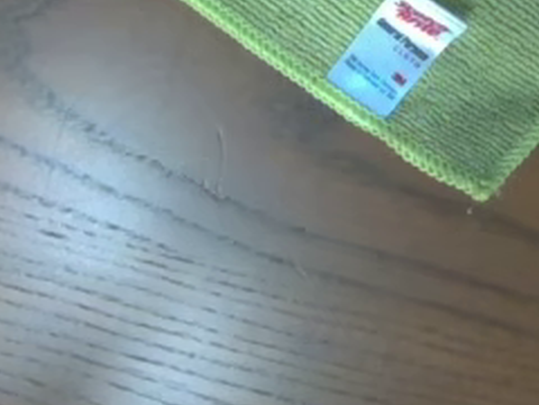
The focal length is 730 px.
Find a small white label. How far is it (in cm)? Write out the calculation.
Pixel: (394, 50)
Edges: (351, 101), (434, 3)
Size in the image = sqrt((434 - 351)**2 + (101 - 3)**2) = 128 px
Physical size ~ 3.5 cm
Depth = focal length * physical size / size in the image = 730 * 3.5 / 128 = 20.0 cm
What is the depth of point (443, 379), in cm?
23.4
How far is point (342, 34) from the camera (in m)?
0.21
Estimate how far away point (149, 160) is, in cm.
22.6
